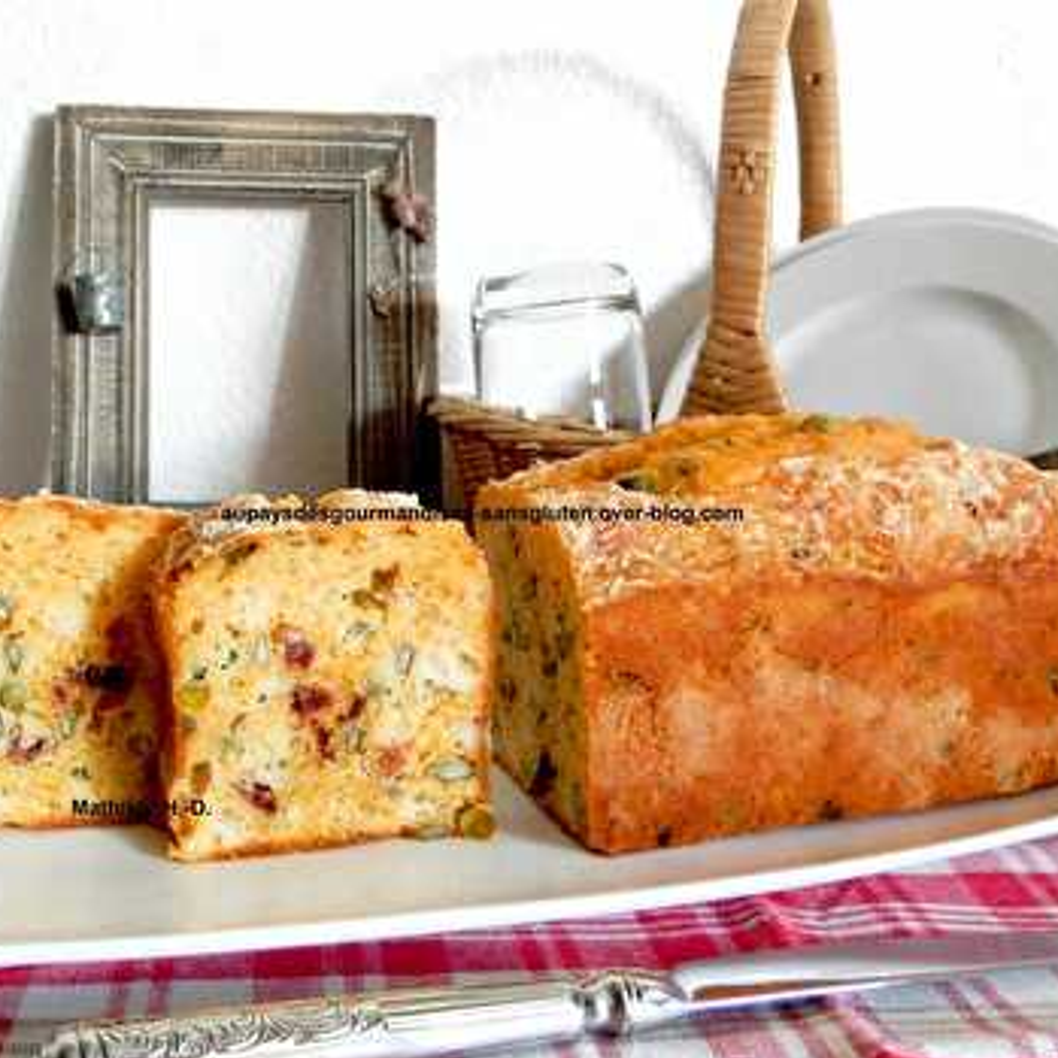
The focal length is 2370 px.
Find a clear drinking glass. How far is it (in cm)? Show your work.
Location: (562, 344)
Endpoints: (474, 304), (647, 386)
Apparent size = √((647 - 474)² + (386 - 304)²) = 191 px
True size ≈ 6.6 cm
Depth = focal length · true size / apparent size = 2370 · 6.6 / 191 = 81.9 cm
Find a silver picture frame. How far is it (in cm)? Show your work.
Location: (234, 174)
Endpoints: (56, 307), (431, 228)
Apparent size = √((431 - 56)² + (307 - 228)²) = 383 px
True size ≈ 13.3 cm
Depth = focal length · true size / apparent size = 2370 · 13.3 / 383 = 82.3 cm
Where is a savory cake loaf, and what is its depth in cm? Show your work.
Location: (325, 677)
Endpoints: (298, 847), (353, 492)
Apparent size = √((353 - 298)² + (847 - 492)²) = 359 px
True size ≈ 9.3 cm
Depth = focal length · true size / apparent size = 2370 · 9.3 / 359 = 61.4 cm
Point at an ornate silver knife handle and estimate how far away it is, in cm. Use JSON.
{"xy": [328, 1038], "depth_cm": 52.1}
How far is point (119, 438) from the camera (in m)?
0.81
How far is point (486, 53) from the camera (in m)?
0.86
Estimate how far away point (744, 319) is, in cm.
74.4
